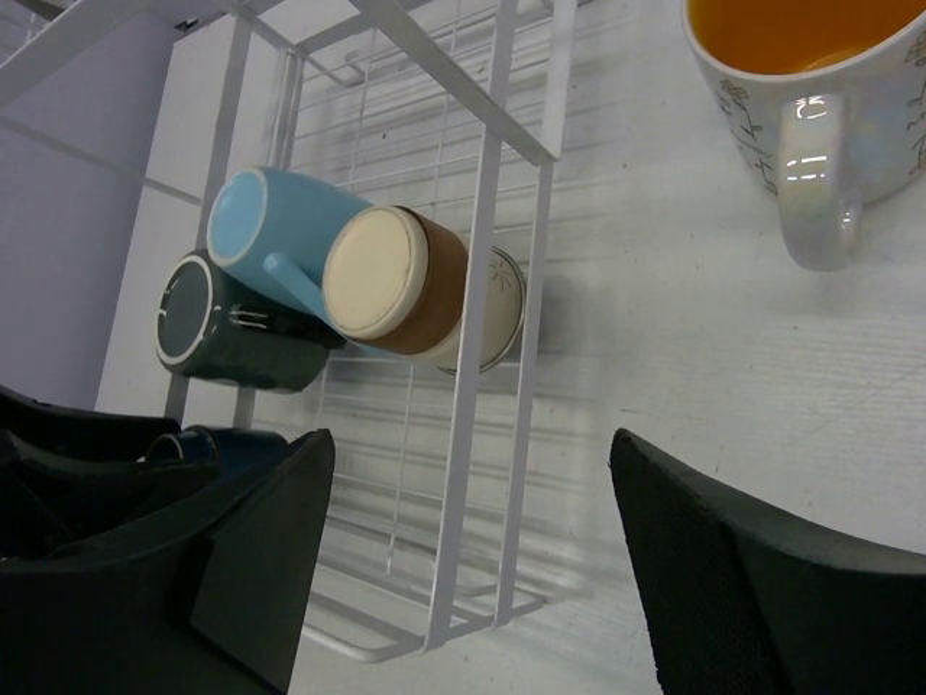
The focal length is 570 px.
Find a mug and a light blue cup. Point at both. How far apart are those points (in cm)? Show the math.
Mug: pixel (223, 332), depth ~ 33.8 cm
Light blue cup: pixel (278, 220), depth ~ 29.3 cm
Gap across the image ~ 7.4 cm
Depth gap = 33.8 - 29.3 = 4.5 cm
Straight-line distance = sqrt(gap across the image**2 + depth gap**2) = sqrt(7.4**2 + 4.5**2) = 8.7 cm
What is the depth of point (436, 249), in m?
0.257
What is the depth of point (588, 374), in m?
0.332
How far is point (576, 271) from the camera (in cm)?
34.8
